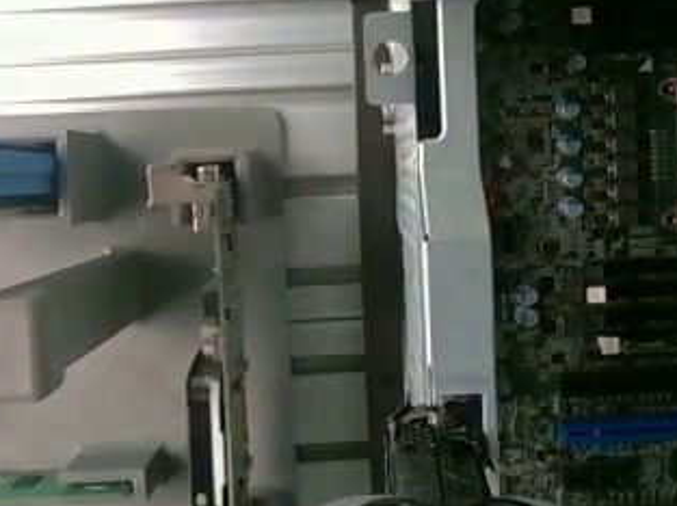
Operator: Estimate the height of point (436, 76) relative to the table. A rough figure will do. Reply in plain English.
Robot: It's 15 cm up.
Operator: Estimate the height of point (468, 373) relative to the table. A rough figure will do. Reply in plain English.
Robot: Its height is 16 cm.
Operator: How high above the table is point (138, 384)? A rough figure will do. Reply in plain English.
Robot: It's 0 cm up.
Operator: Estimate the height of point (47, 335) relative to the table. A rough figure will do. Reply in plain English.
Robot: It's 14 cm up.
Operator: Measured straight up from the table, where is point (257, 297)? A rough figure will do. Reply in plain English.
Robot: Its height is 0 cm.
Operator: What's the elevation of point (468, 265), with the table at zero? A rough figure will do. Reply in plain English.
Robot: It's 17 cm up.
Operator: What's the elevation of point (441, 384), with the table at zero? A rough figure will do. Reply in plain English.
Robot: Its height is 16 cm.
